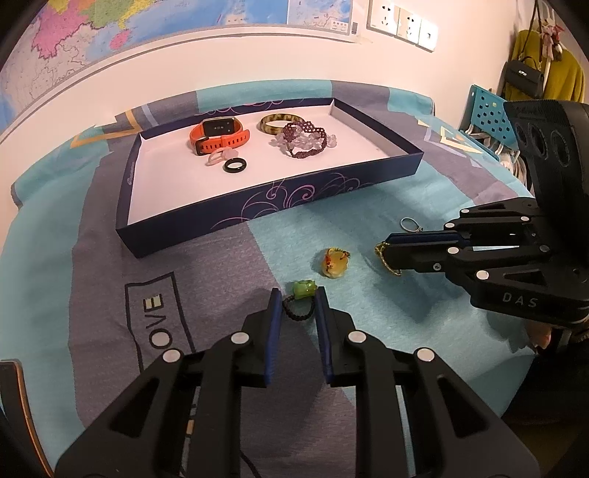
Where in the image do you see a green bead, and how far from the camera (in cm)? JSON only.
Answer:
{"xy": [305, 288], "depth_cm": 12.7}

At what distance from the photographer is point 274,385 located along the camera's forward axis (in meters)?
0.10

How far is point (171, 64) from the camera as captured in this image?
235 mm

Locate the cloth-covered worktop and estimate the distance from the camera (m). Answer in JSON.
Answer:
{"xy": [110, 265], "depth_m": 0.129}

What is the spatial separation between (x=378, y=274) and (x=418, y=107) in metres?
0.58

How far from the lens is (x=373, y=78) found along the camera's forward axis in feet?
1.32

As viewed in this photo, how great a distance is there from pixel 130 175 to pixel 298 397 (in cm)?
22.1

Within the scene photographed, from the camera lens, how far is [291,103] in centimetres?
29.1

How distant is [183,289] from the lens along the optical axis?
129 millimetres

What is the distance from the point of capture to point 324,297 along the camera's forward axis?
110mm

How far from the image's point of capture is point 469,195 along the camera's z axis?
0.740ft

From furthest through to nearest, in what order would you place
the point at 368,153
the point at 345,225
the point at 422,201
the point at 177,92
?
the point at 177,92
the point at 368,153
the point at 422,201
the point at 345,225

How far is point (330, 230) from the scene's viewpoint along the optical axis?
0.556 feet

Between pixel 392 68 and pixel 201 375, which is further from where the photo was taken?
pixel 392 68

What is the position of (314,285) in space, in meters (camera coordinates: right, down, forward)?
(0.011, 0.028, 0.130)

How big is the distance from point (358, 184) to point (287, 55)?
303 millimetres

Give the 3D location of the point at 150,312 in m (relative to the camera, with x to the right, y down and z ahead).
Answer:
(-0.091, 0.047, 0.114)

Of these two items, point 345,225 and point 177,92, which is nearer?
point 345,225

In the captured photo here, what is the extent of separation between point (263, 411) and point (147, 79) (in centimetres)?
42.5
